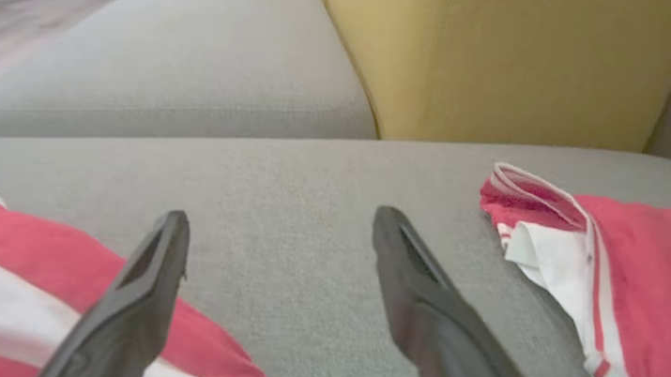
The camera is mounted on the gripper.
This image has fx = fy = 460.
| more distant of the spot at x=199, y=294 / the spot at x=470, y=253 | the spot at x=470, y=253 |
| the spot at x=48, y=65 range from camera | 0.615 meters |
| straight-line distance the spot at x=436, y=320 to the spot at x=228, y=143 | 0.351 meters |
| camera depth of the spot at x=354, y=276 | 0.258 meters |
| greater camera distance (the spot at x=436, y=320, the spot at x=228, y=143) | the spot at x=228, y=143 |
